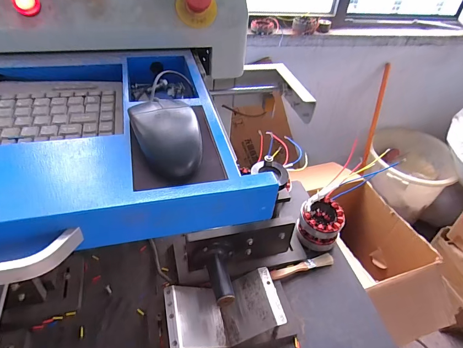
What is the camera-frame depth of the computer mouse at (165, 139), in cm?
29.9
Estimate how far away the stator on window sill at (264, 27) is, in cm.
122.4
